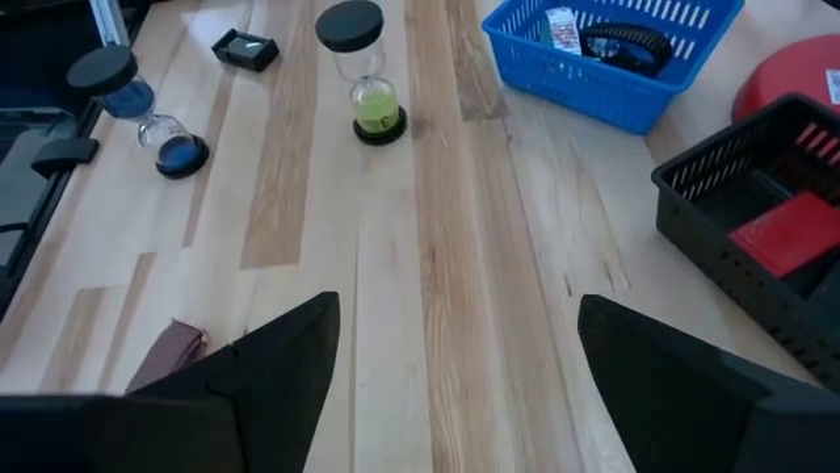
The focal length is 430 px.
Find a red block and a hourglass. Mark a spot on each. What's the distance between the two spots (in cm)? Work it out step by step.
Red block: pixel (785, 238), depth: about 24.6 cm
Hourglass: pixel (103, 76), depth: about 28.9 cm
Offset in the image plane: about 44.4 cm
Depth offset = 28.9 - 24.6 = 4.3 cm
Straight-line distance = sqrt(offset in the image plane^2 + depth offset^2) = sqrt(44.4^2 + 4.3^2) = 44.6 cm
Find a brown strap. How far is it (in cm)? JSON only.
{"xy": [176, 352], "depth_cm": 26.0}
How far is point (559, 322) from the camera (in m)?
0.259
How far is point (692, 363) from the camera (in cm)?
6.9
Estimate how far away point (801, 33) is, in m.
0.352
